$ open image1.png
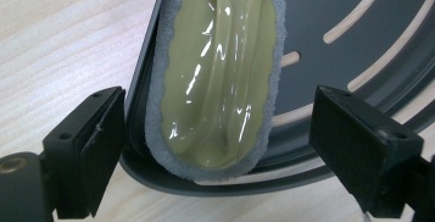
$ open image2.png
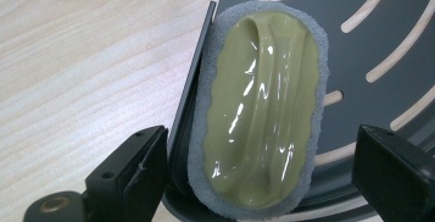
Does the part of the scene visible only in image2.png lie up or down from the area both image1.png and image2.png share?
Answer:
up
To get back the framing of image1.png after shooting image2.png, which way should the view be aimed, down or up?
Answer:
down
